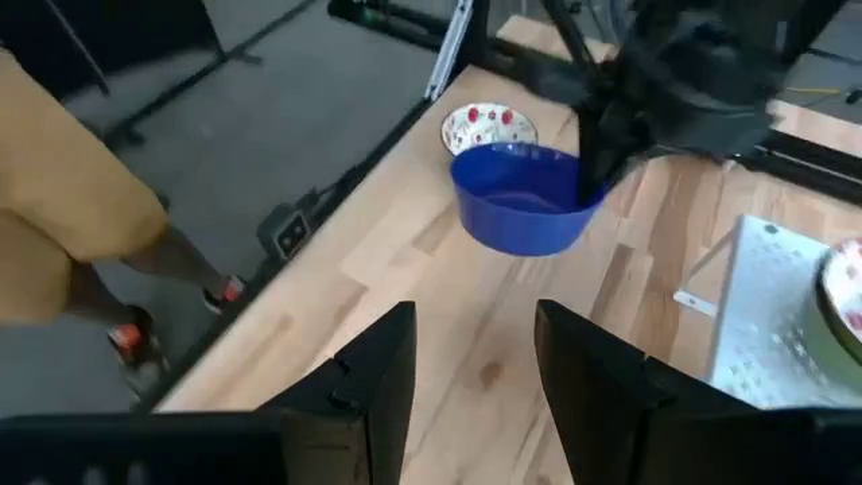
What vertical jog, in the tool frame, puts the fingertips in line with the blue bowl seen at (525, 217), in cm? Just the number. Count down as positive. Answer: 2.6
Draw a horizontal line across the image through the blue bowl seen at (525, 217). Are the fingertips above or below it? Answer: below
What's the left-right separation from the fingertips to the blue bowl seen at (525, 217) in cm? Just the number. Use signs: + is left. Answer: -4.4
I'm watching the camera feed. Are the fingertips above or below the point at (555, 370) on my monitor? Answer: above
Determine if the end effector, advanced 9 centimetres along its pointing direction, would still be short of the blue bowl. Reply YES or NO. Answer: YES
